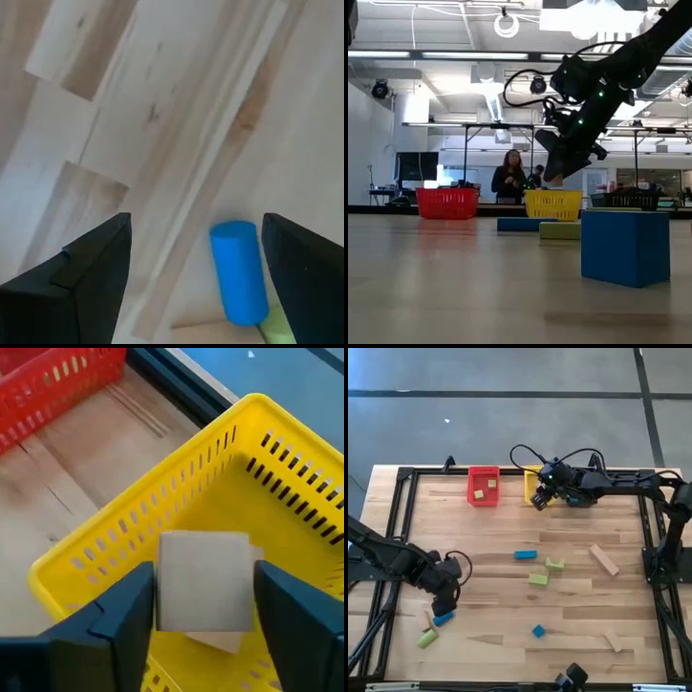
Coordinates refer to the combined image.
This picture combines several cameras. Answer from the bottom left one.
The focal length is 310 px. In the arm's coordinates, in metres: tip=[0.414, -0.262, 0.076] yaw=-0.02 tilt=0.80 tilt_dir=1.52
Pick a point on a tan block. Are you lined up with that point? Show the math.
Tan block: pixel (202, 582)
Going straight down, the gripper lands at: (205, 573)
Offset right in the picture ≈ -0.002 m
Offset up in the picture ≈ -0.005 m
Picture right, in the arm's axes = (cos(yaw), sin(yaw)) = (cos(-0.02), sin(-0.02)) = (1.000, -0.020)
Picture up, in the arm's axes = (-sin(yaw), cos(yaw)) = (0.020, 1.000)
Move = offset right × picture right + offset up × picture up = -0.002 × (1.000, -0.020) + (-0.005) × (0.020, 1.000) = (-0.002, -0.005) m
Target = tip + move = (0.414, -0.262) + (-0.002, -0.005) = (0.412, -0.267) m
Distance to move = √((-0.002)² + (-0.005)²) = 0.005 m
Lined up (within 0.02 m)? 0.005 < 0.02, so yes
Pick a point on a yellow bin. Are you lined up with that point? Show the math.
Yellow bin: pixel (315, 505)
Going straight down, the gripper lands at: (205, 573)
Offset right in the picture ≈ 0.075 m
Offset up in the picture ≈ 0.059 m
Picture right, in the arm's axes = (cos(yaw), sin(yaw)) = (cos(-0.02), sin(-0.02)) = (1.000, -0.020)
Picture up, in the arm's axes = (-sin(yaw), cos(yaw)) = (0.020, 1.000)
Move = offset right × picture right + offset up × picture up = 0.075 × (1.000, -0.020) + 0.059 × (0.020, 1.000) = (0.076, 0.057) m
Target = tip + move = (0.414, -0.262) + (0.076, 0.057) = (0.490, -0.205) m
Distance to move = √(0.076² + 0.057²) = 0.095 m
Lined up (within 0.02 m)? 0.095 ≥ 0.02, so no
